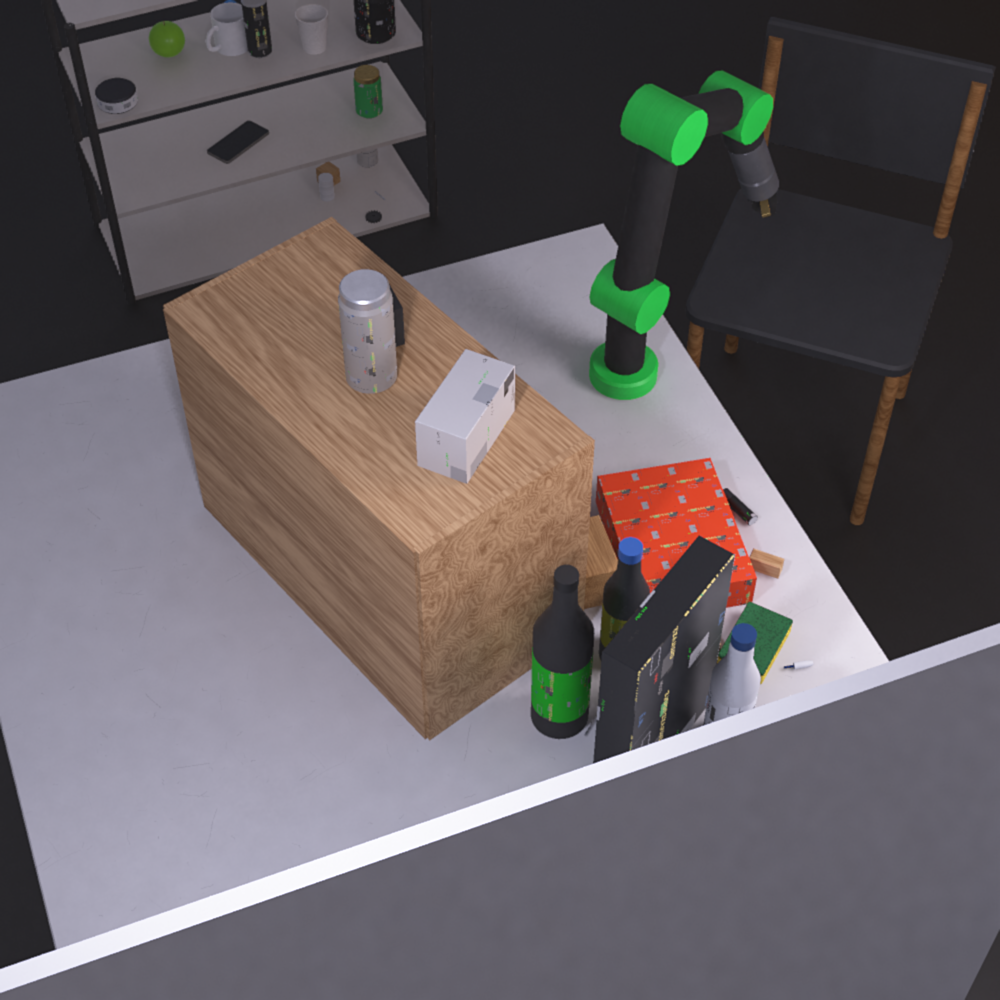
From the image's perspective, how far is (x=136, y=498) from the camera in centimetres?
247.8

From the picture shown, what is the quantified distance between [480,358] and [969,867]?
834mm

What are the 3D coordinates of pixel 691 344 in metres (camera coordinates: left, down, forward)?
(-0.369, -0.299, 3.300)

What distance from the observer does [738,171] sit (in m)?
2.630

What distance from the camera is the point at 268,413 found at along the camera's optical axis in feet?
6.752

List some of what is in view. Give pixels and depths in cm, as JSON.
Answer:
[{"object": "bottle", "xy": [562, 661], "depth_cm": 208.2}]

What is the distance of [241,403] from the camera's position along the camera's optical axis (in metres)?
2.116

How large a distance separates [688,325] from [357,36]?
38.16 inches

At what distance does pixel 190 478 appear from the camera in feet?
8.209

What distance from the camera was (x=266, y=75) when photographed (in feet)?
11.974

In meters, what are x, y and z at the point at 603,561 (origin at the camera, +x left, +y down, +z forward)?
(-0.140, 0.083, 2.310)

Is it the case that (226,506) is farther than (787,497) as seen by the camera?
No

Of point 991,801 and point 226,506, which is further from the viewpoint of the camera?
point 226,506

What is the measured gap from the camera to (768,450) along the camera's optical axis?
3630 mm

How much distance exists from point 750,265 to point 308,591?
139.9 cm

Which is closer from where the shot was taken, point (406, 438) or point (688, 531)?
point (406, 438)

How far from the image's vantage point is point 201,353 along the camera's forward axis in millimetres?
2139

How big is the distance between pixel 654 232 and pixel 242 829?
0.986 m
